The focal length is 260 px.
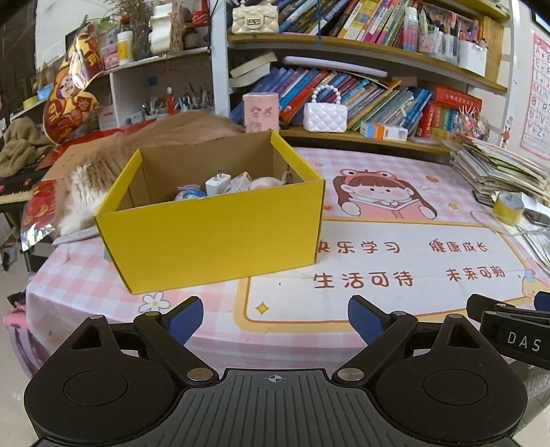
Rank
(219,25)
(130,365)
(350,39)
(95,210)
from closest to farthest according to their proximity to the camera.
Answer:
(130,365)
(95,210)
(219,25)
(350,39)

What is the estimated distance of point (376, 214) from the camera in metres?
0.427

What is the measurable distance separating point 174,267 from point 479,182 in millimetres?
729

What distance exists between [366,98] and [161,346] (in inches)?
32.11

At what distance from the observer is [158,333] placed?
7.9 cm

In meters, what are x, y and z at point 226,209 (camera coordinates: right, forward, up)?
(-0.048, 0.243, 0.027)

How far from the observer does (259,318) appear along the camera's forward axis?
0.263 metres

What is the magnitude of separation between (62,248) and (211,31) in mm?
623

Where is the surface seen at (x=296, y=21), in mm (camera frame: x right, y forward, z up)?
(55, 527, 601)

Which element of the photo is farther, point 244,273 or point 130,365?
point 244,273

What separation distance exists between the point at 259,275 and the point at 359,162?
456 mm

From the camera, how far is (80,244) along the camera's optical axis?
13.86 inches

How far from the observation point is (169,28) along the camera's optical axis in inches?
17.61

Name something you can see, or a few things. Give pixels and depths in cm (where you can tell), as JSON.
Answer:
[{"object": "table", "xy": [378, 296], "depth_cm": 28.4}, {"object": "blue-and-pink toy", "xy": [188, 193]}, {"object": "white charger plug", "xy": [217, 183], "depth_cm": 39.8}, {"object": "fluffy ginger-and-white cat", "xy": [103, 172], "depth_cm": 40.5}]

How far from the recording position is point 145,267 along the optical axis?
260mm

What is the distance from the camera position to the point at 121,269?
25.2 cm

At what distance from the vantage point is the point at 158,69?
80.6 centimetres

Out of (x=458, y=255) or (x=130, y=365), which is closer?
(x=130, y=365)
